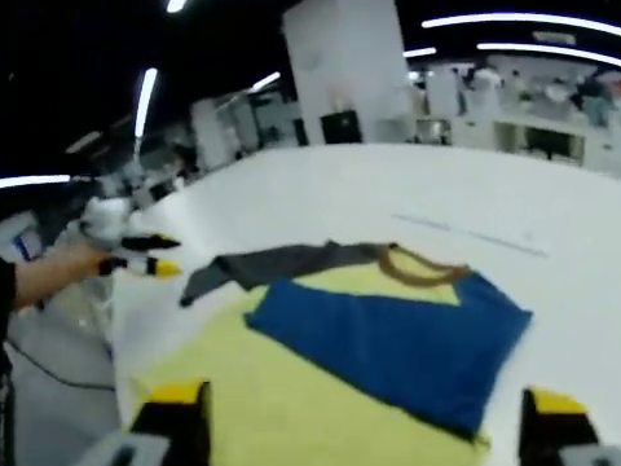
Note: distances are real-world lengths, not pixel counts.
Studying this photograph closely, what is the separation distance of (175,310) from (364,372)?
346 millimetres

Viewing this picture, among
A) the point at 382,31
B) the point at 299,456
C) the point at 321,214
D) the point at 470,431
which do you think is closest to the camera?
the point at 470,431

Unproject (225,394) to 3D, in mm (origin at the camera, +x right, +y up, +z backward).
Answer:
(-99, -168, -247)

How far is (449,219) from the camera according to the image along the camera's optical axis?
44.6 cm

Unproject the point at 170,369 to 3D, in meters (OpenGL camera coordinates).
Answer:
(-0.197, -0.172, -0.296)

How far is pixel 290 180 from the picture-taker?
0.942m

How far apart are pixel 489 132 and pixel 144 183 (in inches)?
201.35

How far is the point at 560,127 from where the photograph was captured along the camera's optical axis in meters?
1.310

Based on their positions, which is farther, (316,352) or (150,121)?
(150,121)

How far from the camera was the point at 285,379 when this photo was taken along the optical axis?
0.248 metres

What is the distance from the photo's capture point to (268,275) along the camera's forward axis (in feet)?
1.393

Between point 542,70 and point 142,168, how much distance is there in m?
7.765

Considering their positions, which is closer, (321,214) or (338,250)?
(338,250)

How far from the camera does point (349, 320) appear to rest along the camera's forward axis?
0.972 feet

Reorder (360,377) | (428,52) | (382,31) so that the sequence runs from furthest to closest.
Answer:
(428,52) > (382,31) > (360,377)

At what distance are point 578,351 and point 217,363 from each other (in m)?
0.409

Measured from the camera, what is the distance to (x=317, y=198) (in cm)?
70.0

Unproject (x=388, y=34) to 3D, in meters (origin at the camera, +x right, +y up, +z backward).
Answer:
(0.706, 2.164, -2.256)

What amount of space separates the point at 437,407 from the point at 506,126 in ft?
8.170

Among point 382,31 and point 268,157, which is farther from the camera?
point 382,31

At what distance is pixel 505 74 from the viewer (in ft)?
11.797

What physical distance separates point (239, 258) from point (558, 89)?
5610 millimetres

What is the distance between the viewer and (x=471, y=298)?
266mm
